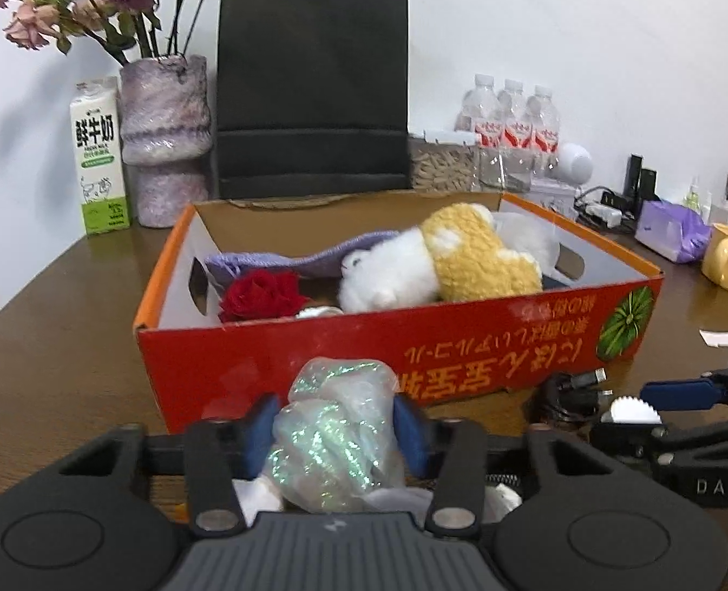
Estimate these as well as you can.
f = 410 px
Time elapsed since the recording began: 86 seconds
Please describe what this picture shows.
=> The picture shows a dark wooden table holding an open red cardboard box with soft toys and a red flower inside, with a gripper in the foreground near an iridescent plastic bag and bottles, a carton and a vase of flowers in the background.
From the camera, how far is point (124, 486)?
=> Approximately 6.2cm.
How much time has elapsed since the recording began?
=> 86 seconds
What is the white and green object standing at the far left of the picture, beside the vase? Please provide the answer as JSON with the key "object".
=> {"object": "milk carton"}
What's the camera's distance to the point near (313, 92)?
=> The camera is 47.5cm from the point near (313, 92).
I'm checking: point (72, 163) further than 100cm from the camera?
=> no
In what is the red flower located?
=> The red flower is in the open cardboard box.
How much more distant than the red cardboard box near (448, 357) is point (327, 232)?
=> My estimate is 19.2cm.
